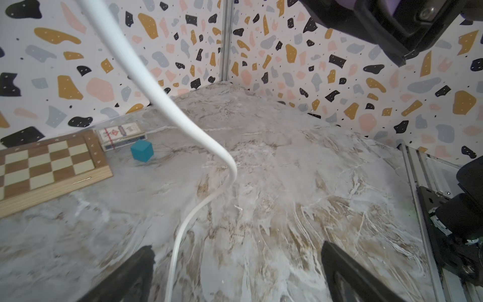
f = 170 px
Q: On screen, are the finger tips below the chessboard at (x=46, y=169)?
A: yep
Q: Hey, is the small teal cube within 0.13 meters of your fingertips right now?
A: nope
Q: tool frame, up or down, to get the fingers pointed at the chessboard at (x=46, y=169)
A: down
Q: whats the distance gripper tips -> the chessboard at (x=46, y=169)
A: 0.36 meters
